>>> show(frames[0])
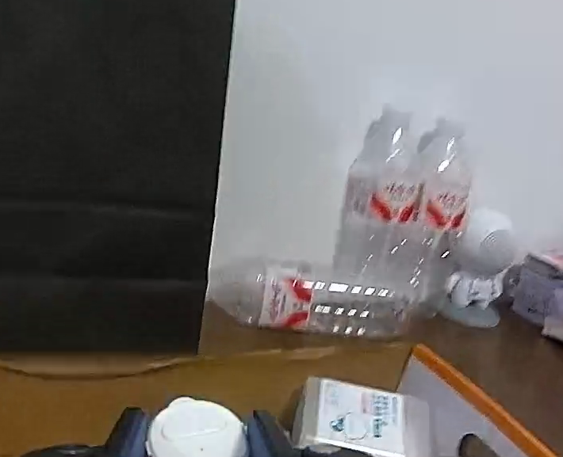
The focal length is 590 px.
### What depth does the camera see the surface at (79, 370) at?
Approx. 33.2 centimetres

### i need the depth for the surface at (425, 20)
Approx. 63.7 centimetres

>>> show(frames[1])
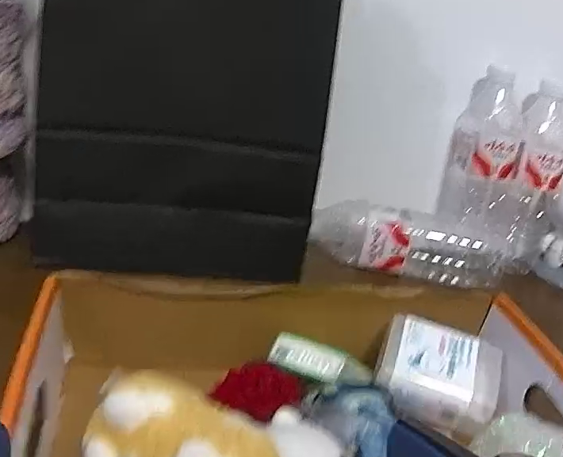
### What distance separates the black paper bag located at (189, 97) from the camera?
Approx. 50.0 centimetres

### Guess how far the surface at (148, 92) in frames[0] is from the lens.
Approx. 45.3 centimetres

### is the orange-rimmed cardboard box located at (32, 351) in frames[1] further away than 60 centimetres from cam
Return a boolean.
False

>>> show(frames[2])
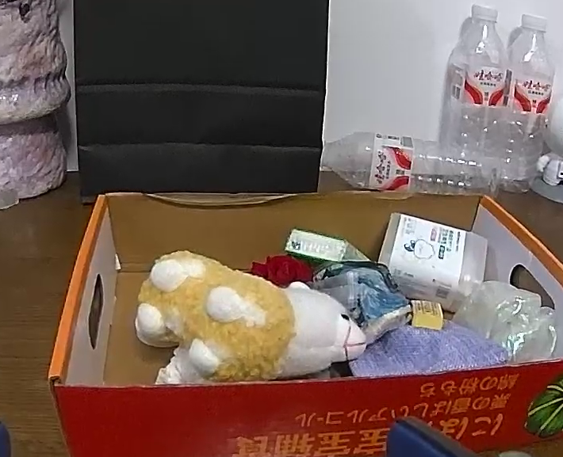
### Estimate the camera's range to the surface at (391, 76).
Approx. 72.5 centimetres

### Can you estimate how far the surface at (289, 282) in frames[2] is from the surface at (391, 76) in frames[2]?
Approx. 39.3 centimetres

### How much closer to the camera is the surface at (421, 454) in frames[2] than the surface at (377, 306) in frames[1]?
30.4 centimetres

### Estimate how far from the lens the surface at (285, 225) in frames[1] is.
Approx. 55.1 centimetres

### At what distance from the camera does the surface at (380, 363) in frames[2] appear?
Approx. 37.2 centimetres

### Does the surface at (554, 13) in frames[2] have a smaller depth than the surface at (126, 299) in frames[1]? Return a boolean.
False

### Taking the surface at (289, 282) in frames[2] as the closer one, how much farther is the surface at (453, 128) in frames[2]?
Approx. 29.2 centimetres

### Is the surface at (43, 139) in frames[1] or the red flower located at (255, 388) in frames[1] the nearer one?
The red flower located at (255, 388) in frames[1]

